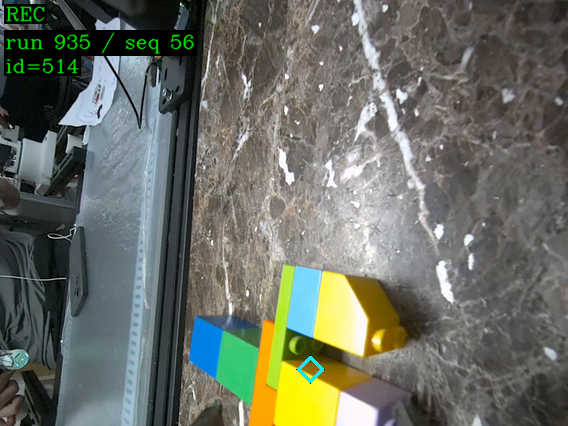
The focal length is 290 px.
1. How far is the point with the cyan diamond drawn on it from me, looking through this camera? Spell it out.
Fourteen centimetres.
